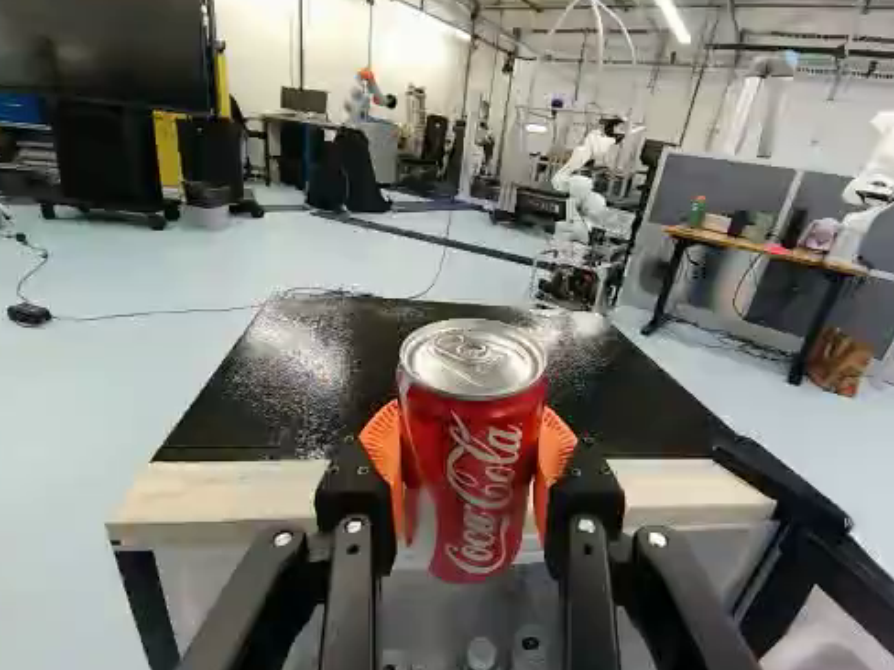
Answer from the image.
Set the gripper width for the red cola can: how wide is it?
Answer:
Approx. 4.9 centimetres.
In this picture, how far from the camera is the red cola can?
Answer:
Approx. 16.4 centimetres.
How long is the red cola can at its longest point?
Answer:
Approx. 11.1 centimetres.
